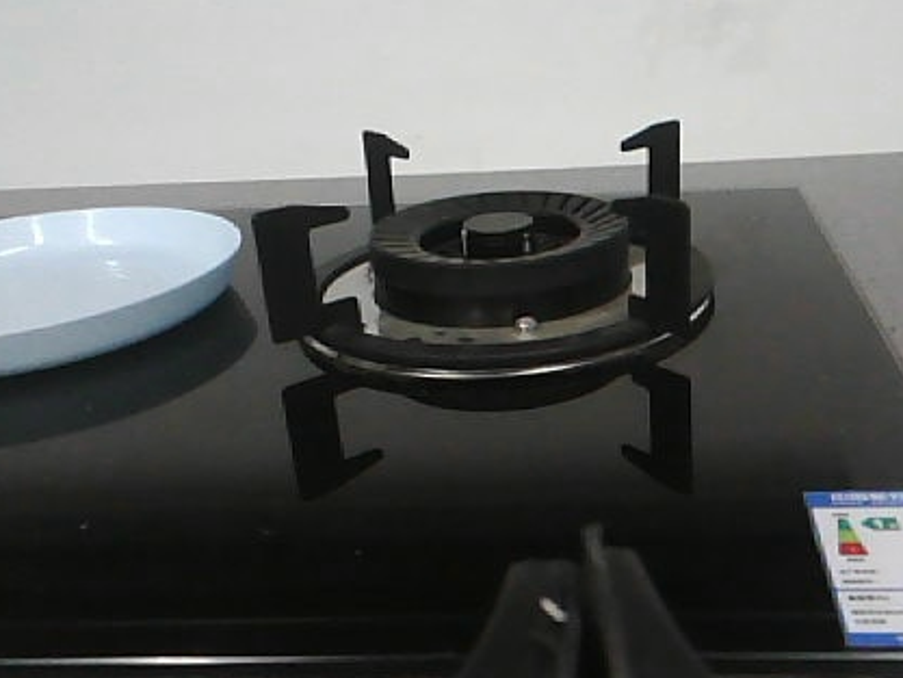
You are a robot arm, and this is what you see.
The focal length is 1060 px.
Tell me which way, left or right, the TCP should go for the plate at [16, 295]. left
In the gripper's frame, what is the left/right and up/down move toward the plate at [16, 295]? left: 25 centimetres, down: 8 centimetres
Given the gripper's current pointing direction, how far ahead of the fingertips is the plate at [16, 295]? 36 centimetres
